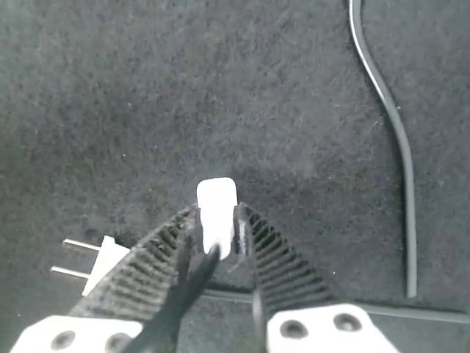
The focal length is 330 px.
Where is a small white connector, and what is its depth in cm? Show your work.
Position in the image: (217, 200)
Opposite edges: (214, 178), (223, 258)
Size in the image = √((223 - 214)² + (258 - 178)²) = 81 px
Real size ≈ 3.1 cm
Depth = focal length × real size / size in the image = 330 × 3.1 / 81 = 12.6 cm
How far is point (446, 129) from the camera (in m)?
0.131
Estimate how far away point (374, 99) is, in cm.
12.9
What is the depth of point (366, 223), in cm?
14.2
